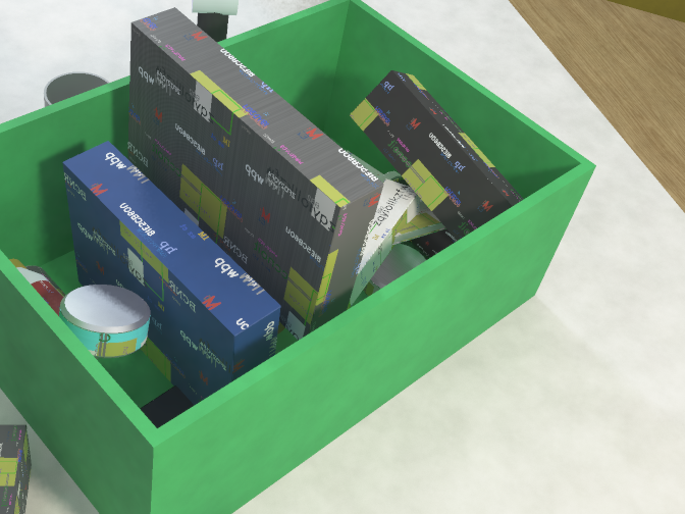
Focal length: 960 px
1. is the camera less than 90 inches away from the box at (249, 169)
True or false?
True
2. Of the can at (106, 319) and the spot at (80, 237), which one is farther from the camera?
spot at (80, 237)
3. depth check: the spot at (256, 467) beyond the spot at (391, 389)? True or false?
False
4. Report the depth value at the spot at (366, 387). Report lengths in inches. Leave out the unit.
39.3
